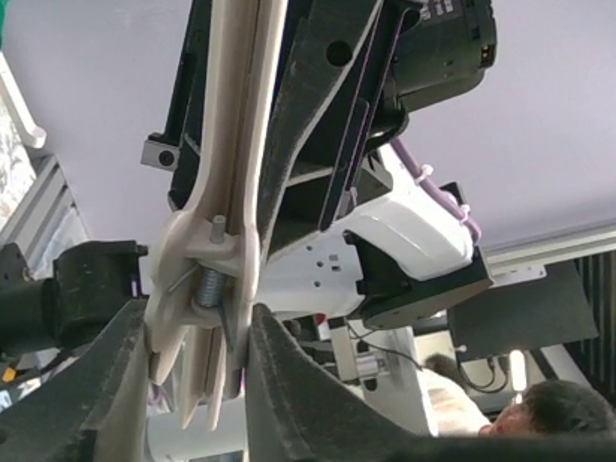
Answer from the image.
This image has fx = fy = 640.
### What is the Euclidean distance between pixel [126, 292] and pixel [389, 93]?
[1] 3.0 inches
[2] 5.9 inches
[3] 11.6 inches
[3] 11.6 inches

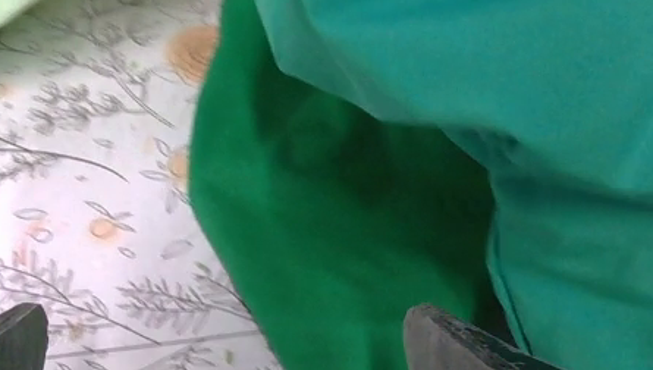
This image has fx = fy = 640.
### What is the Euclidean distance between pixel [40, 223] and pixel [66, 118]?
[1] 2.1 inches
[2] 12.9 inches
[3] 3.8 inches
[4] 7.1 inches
[1] 2.1 inches

